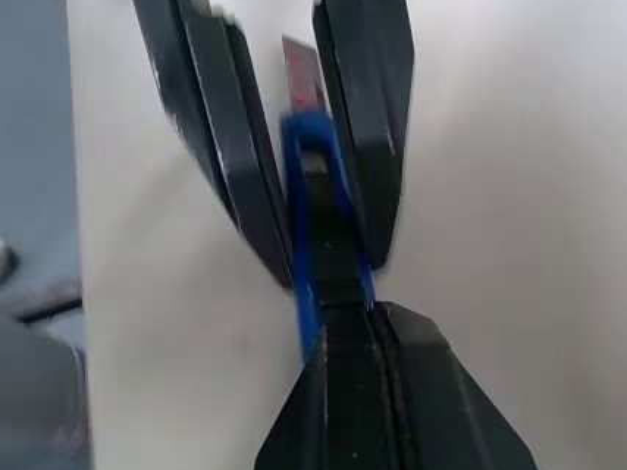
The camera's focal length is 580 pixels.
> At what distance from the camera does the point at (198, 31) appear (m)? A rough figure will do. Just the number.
0.10
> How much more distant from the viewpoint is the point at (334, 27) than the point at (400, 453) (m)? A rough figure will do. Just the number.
0.04
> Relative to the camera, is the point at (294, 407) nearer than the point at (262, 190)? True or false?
true
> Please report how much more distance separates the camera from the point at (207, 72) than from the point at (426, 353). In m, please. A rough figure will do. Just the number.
0.03
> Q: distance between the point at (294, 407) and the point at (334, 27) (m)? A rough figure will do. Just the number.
0.06
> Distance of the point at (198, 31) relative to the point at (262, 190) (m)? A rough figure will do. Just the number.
0.03
